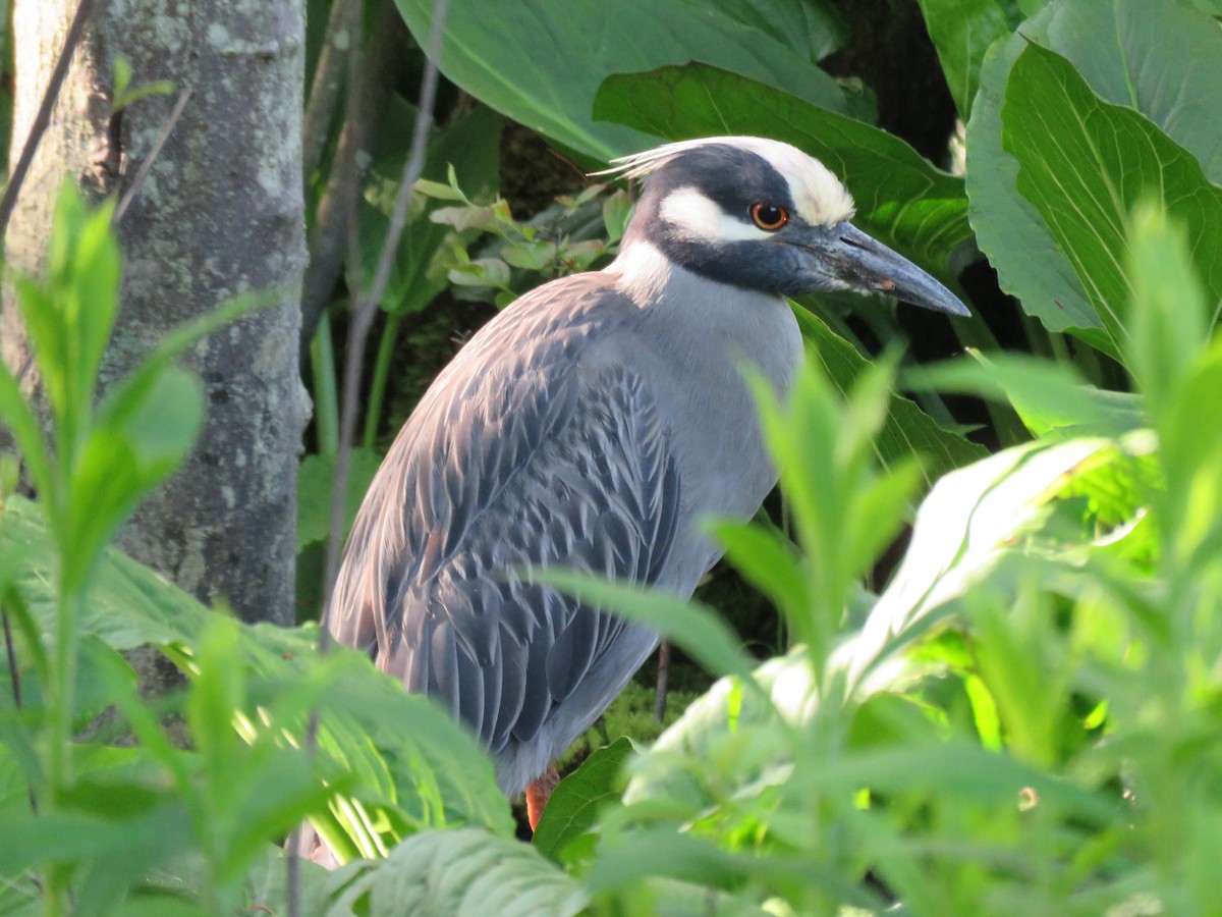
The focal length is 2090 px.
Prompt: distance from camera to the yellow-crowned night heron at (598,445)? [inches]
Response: approx. 34.7 in

